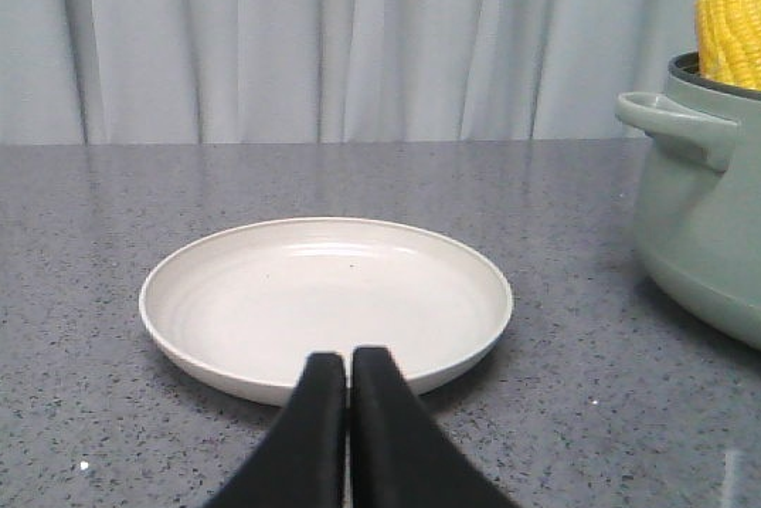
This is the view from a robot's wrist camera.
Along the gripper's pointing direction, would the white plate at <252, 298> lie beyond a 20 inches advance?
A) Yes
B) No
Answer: B
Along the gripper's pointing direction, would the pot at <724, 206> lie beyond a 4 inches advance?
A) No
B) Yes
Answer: B
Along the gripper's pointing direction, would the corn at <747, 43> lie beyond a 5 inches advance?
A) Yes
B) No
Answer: A
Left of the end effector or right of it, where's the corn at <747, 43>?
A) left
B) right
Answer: B
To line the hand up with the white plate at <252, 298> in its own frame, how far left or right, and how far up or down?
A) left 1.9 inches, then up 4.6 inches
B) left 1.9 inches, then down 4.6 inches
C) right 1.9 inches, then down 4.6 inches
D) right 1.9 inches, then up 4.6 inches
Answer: B
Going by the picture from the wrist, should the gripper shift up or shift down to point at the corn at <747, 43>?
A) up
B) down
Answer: A
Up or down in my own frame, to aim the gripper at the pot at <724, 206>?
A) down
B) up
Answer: A
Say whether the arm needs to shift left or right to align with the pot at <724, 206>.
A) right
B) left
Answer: A
